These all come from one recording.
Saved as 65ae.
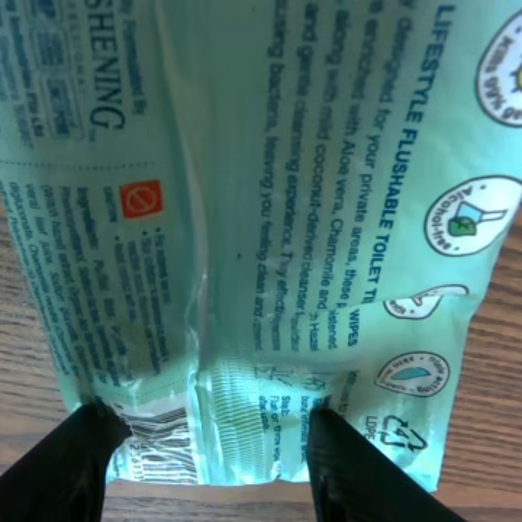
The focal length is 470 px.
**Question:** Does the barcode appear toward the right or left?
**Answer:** Left

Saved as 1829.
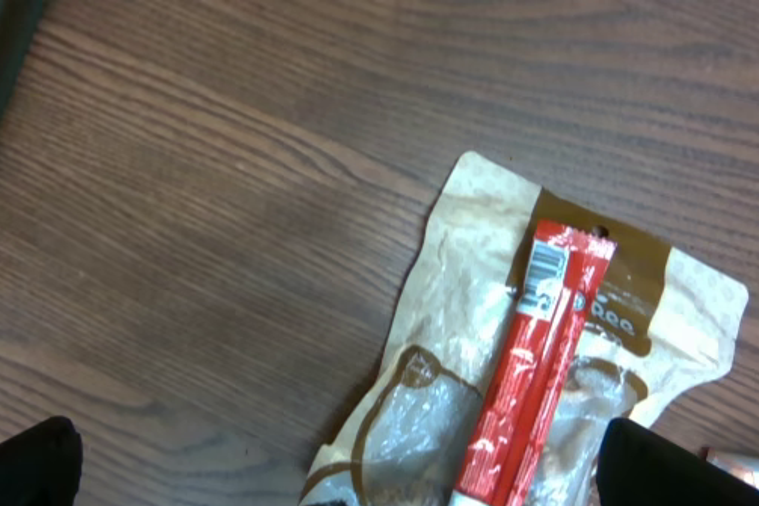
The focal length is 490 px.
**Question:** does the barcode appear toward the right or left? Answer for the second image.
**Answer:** Right

